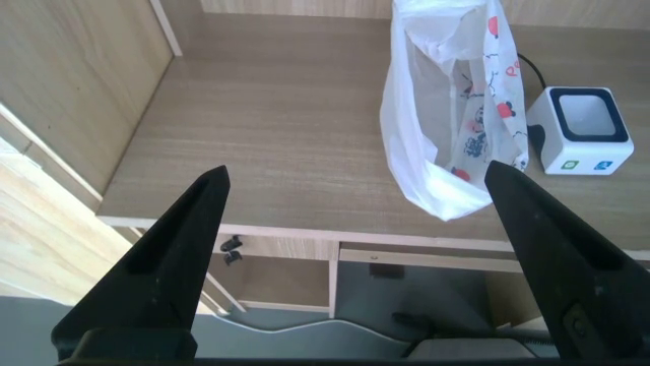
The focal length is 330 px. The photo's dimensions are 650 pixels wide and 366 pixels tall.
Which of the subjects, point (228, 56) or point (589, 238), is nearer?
point (589, 238)

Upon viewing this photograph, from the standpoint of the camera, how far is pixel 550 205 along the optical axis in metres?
0.096

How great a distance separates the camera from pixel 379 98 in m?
0.558

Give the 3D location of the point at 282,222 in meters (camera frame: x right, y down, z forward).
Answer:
(-0.052, 0.039, 0.432)

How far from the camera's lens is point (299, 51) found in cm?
62.3

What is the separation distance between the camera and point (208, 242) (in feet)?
0.355

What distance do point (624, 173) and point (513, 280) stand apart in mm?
559

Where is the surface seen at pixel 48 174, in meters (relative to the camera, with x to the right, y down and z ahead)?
(-0.313, -0.020, 0.383)

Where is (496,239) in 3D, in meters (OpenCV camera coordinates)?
(0.215, 0.060, 0.421)

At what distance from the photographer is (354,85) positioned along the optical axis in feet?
1.885

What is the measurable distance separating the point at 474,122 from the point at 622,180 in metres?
0.214

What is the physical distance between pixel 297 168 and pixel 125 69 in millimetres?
289

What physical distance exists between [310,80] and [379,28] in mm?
205

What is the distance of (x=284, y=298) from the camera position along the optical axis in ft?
3.193

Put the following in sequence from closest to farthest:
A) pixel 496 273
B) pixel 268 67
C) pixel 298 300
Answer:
pixel 268 67
pixel 298 300
pixel 496 273

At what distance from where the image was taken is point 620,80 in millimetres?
589

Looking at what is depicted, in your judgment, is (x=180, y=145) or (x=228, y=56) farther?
(x=228, y=56)

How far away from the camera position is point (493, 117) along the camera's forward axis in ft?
1.525

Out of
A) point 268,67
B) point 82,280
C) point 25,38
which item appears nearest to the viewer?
point 25,38

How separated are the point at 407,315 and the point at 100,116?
3.169 feet

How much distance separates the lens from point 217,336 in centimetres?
103.0

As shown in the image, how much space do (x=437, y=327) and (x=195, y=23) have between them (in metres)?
1.033

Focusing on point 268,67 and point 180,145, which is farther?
point 268,67
